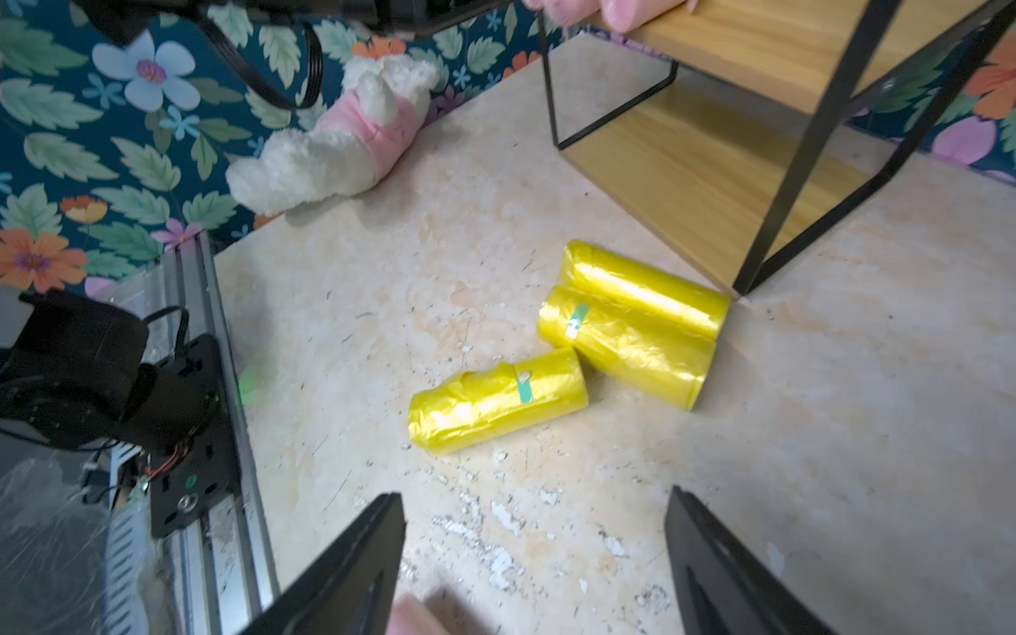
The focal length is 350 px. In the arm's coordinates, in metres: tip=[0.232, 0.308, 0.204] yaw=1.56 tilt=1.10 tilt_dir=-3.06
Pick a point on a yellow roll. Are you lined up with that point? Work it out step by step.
Yellow roll: at (484, 404)
Spot straight below the gripper: (575, 557)
Offset right in the picture ~ -0.057 m
Offset up in the picture ~ 0.088 m
Picture right, in the arm's axes = (cos(yaw), sin(yaw)) = (cos(1.56), sin(1.56)) = (0.011, 1.000)
Picture up, in the arm's axes = (-sin(yaw), cos(yaw)) = (-1.000, 0.011)
Move = offset right * picture right + offset up * picture up = -0.057 * (0.011, 1.000) + 0.088 * (-1.000, 0.011) = (-0.089, -0.056) m
Goal = tip + move = (0.232, 0.308) + (-0.089, -0.056) = (0.143, 0.252) m
Distance to move = sqrt((-0.089)**2 + (-0.056)**2) = 0.105 m
Lined up (within 0.02 m)? 0.105 >= 0.02, so no
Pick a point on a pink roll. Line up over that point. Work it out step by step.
Pink roll: at (626, 20)
Spot straight below the gripper: (575, 557)
Offset right in the picture ~ 0.071 m
Offset up in the picture ~ 0.285 m
Picture right, in the arm's axes = (cos(yaw), sin(yaw)) = (cos(1.56), sin(1.56)) = (0.011, 1.000)
Picture up, in the arm's axes = (-sin(yaw), cos(yaw)) = (-1.000, 0.011)
Move = offset right * picture right + offset up * picture up = 0.071 * (0.011, 1.000) + 0.285 * (-1.000, 0.011) = (-0.284, 0.074) m
Goal = tip + move = (0.232, 0.308) + (-0.284, 0.074) = (-0.052, 0.382) m
Distance to move = sqrt((-0.284)**2 + 0.074**2) = 0.293 m
Lined up before the move (within 0.02 m)? 0.293 >= 0.02, so no
